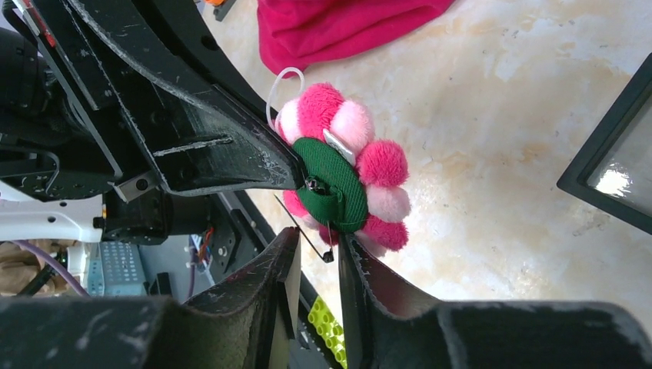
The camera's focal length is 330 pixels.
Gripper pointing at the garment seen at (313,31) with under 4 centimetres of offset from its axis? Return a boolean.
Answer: True
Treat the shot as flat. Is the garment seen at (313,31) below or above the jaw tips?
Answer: Above.
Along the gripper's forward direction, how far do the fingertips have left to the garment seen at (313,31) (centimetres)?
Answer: 22.7 centimetres.
